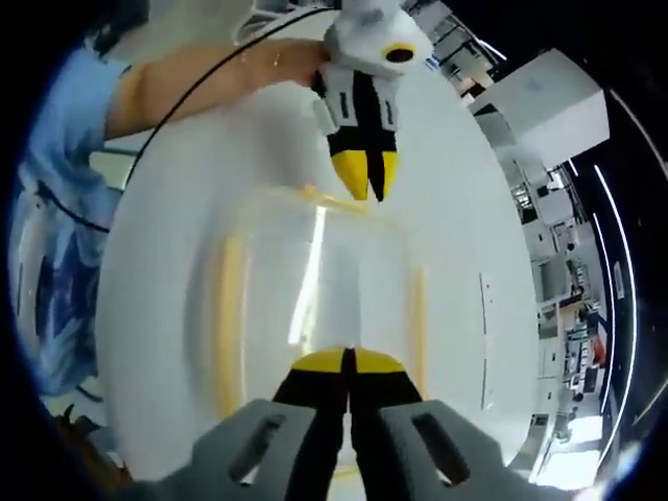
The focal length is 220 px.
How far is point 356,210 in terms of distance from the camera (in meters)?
0.264

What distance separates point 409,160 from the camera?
36.9 cm

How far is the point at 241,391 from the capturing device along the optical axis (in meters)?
0.144

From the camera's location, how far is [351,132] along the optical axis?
0.159 metres

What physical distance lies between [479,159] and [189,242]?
89.4 centimetres

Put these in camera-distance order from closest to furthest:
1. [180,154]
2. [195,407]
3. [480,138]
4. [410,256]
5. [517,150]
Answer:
[195,407] < [180,154] < [410,256] < [480,138] < [517,150]

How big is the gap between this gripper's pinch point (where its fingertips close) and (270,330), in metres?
0.092

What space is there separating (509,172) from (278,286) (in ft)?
10.130

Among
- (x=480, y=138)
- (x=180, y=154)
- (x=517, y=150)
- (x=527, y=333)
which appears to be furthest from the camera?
(x=517, y=150)

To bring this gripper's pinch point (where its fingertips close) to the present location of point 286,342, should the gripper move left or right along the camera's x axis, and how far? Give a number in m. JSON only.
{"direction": "left", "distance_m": 0.065}

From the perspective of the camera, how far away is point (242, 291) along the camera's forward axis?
0.172 metres

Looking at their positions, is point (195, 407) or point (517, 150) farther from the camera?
point (517, 150)

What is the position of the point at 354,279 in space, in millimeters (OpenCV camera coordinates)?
(7, 27, 235)

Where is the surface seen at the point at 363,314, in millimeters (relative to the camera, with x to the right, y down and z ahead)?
(17, 65, 228)

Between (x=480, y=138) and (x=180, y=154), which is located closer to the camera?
(x=180, y=154)

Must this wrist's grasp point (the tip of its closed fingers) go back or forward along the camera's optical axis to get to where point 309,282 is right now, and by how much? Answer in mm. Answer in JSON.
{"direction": "forward", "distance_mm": 80}

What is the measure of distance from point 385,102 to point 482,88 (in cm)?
379.5

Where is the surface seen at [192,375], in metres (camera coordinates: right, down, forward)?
(-0.127, 0.100, 0.126)

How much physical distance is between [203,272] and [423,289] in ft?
0.866

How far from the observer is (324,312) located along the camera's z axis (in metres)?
0.207

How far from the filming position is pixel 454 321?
0.308 m

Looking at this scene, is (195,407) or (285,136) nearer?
(195,407)

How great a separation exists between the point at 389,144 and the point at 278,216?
128 millimetres

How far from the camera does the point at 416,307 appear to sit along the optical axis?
0.273 metres

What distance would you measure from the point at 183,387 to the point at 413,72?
1.166 m

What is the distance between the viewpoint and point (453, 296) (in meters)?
0.321

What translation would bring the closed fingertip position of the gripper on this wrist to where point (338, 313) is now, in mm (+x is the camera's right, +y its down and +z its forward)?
(-20, 5, 87)
